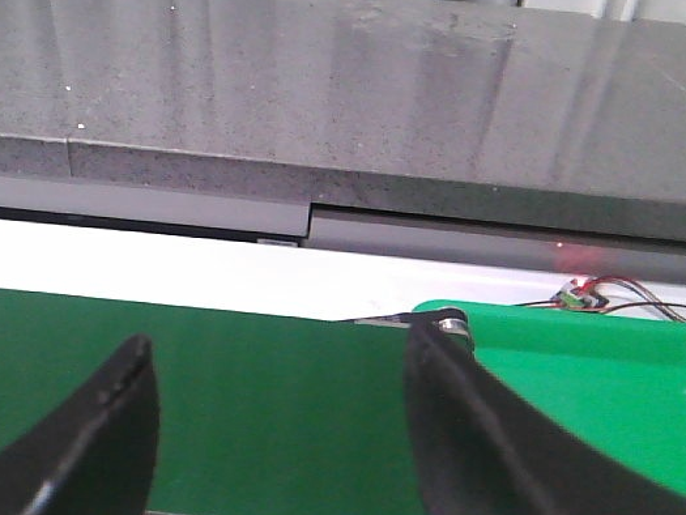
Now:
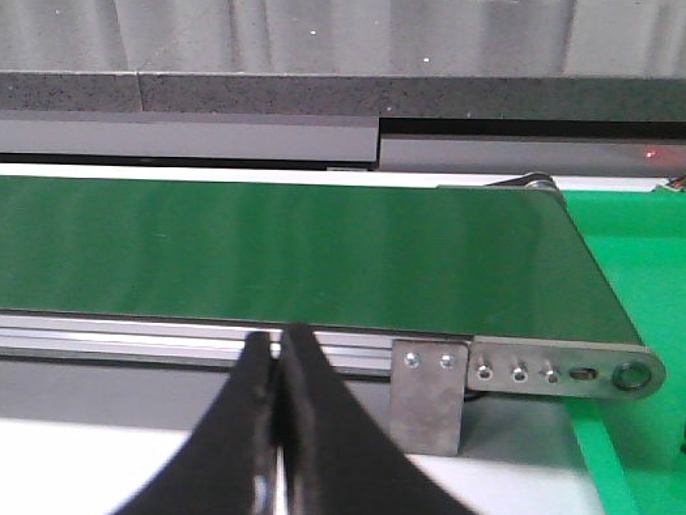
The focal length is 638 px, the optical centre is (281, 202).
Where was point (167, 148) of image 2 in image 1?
[97, 208]
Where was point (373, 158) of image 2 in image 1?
[303, 234]
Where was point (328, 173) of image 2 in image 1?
[258, 246]
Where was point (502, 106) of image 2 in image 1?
[427, 203]
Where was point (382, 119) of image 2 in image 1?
[313, 204]
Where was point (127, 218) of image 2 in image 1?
[48, 353]
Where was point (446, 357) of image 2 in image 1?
out of view
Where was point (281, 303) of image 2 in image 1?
[195, 487]
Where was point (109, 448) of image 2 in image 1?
out of view
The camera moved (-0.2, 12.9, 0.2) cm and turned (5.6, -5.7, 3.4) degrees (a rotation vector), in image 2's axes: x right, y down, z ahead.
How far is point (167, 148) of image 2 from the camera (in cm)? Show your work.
Same point in image 1: (97, 208)
Lens distortion: small
Corrected for the turn = (97, 208) rotated by (-5.6, 5.7, -3.4) degrees = (166, 279)
Disparity in y = 279 - 148 = 131 px
Pixels from centre = 279 - 202 = 77 px
Depth = (focal length * move down - pixels from centre * move ahead) / disparity = (638 * 12.9 - 77 * 0.2) / 131 = (8230.2 - 15.4) / 131 = 8214.8 / 131 = 62.7 cm
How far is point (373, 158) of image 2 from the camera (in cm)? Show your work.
Same point in image 1: (303, 234)
Lens distortion: small
Corrected for the turn = (303, 234) rotated by (-5.6, 5.7, -3.4) degrees = (371, 294)
Disparity in y = 294 - 158 = 136 px
Pixels from centre = 294 - 202 = 92 px
Depth = (focal length * move down - pixels from centre * move ahead) / disparity = (638 * 12.9 - 92 * 0.2) / 136 = (8230.2 - 18.4) / 136 = 8211.8 / 136 = 60.4 cm
